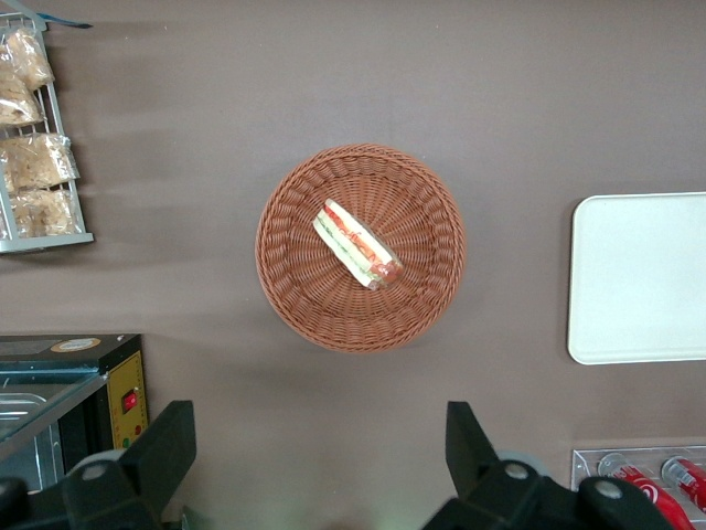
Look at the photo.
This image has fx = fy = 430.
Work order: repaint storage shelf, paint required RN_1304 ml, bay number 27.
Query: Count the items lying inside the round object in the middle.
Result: There is one item inside it.
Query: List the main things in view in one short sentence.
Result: In view are a wrapped sandwich in a wicker basket, a white tray, a rack of bagged bread, a black and yellow appliance, red drink bottles and black gripper fingers.
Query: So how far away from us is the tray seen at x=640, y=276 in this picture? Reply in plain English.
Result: Depth: 636 mm.
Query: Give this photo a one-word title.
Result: Sandwich
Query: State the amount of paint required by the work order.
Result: RN_1304 ml
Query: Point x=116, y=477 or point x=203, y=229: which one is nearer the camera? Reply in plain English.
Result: Point x=116, y=477 is the nearer one.
